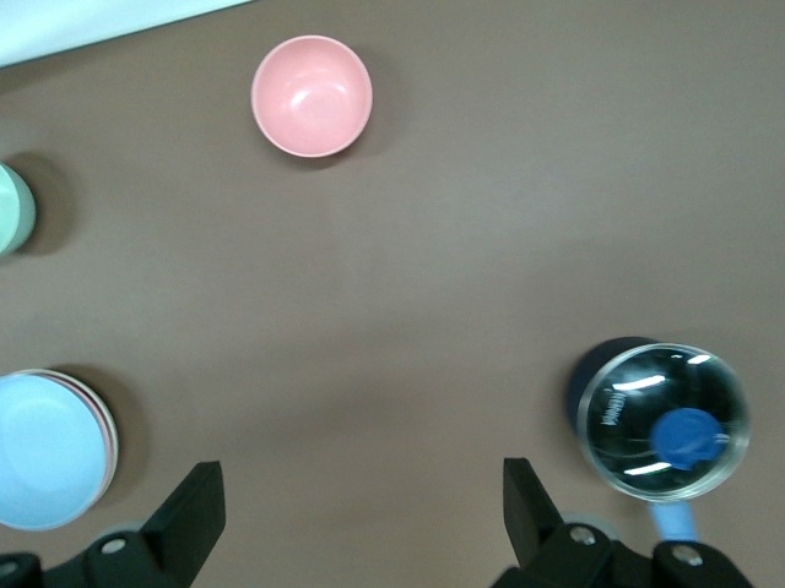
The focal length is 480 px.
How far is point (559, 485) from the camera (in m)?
0.594
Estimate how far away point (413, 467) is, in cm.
60.5
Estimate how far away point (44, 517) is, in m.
0.613
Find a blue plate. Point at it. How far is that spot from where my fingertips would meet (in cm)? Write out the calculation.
Where the fingertips would meet: at (364, 468), depth ≈ 16.4 cm
Blue plate: at (43, 448), depth ≈ 62.1 cm
Ahead = object depth - fingertip depth = 62.1 - 16.4 = 45.7 cm
Right of the fingertips ≈ -45.4 cm
Down from the fingertips ≈ 14.3 cm
Straight-line distance = √(ahead² + right² + down²) = √(45.7² + (-45.4)² + 14.3²) = 66.0 cm
